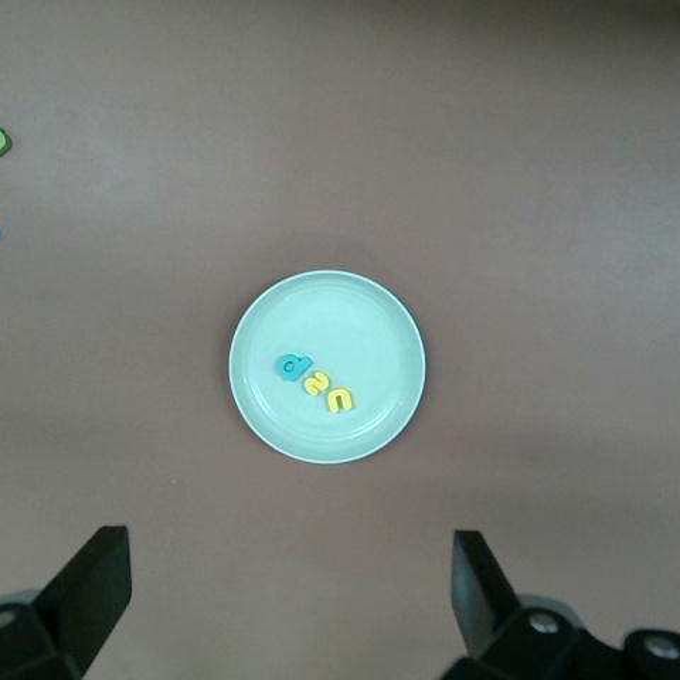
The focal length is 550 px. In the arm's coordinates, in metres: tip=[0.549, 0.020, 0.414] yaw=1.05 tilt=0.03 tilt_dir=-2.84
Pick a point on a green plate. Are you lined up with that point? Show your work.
Green plate: at (373, 319)
Going straight down, the gripper lands at: (326, 361)
Gap right in the picture ≈ 0.049 m
Gap up in the picture ≈ 0.044 m
Picture right, in the arm's axes = (cos(yaw), sin(yaw)) = (cos(1.05), sin(1.05)) = (0.498, 0.867)
Picture up, in the arm's axes = (-sin(yaw), cos(yaw)) = (-0.867, 0.498)
Move = gap right × picture right + gap up × picture up = 0.049 × (0.498, 0.867) + 0.044 × (-0.867, 0.498) = (-0.014, 0.064) m
New position = tip + move = (0.549, 0.020) + (-0.014, 0.064) = (0.535, 0.084) m
Distance to move = √((-0.014)² + 0.064²) = 0.066 m
Lined up (within 0.02 m)? 0.066 ≥ 0.02, so no
